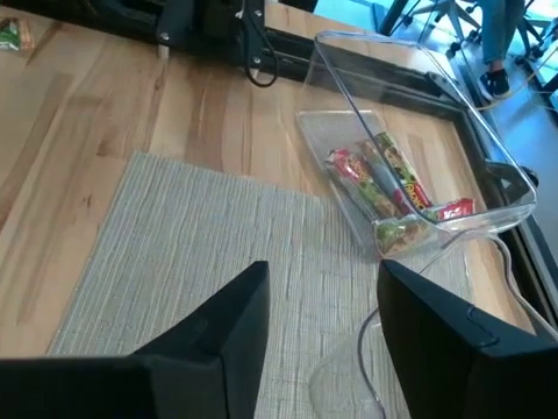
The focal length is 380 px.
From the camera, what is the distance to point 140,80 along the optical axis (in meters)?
0.408

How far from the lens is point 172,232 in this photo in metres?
0.322

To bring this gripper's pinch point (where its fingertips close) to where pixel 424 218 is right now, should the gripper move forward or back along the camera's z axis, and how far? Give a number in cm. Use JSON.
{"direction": "forward", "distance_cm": 17.2}

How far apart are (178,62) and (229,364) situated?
1.449 feet

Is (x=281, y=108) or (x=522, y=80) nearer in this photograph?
(x=281, y=108)

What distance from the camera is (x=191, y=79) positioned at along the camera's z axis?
17.07 inches

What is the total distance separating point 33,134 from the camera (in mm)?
333

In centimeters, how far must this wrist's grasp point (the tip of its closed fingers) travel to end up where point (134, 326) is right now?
21.1

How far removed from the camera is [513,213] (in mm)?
308

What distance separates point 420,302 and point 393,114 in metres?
0.481

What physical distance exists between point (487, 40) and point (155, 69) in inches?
99.46

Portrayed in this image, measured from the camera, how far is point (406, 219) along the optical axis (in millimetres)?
359

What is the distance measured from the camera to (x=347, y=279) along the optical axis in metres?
0.347

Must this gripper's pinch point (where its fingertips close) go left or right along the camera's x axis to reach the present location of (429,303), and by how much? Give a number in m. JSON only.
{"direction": "right", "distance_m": 0.017}

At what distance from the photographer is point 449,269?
1.277 ft

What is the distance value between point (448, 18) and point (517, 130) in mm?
1074

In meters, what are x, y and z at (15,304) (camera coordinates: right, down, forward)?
(-0.178, 0.064, 0.258)

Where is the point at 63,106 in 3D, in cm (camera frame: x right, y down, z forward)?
(-20.4, -9.7, 35.9)

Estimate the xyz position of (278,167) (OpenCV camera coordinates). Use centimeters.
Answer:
(0.0, -4.5, 39.9)

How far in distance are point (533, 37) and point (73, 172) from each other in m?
3.787

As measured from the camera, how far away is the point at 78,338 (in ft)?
0.844

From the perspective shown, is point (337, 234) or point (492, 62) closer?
point (337, 234)

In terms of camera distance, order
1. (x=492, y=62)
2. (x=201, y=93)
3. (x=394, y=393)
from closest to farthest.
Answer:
(x=394, y=393) → (x=201, y=93) → (x=492, y=62)

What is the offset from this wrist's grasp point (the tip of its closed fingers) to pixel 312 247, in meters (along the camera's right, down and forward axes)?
(0.018, 0.017, 0.247)

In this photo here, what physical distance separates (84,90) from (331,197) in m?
0.271

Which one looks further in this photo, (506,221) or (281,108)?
(281,108)

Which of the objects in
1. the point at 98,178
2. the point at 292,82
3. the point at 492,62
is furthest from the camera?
the point at 492,62
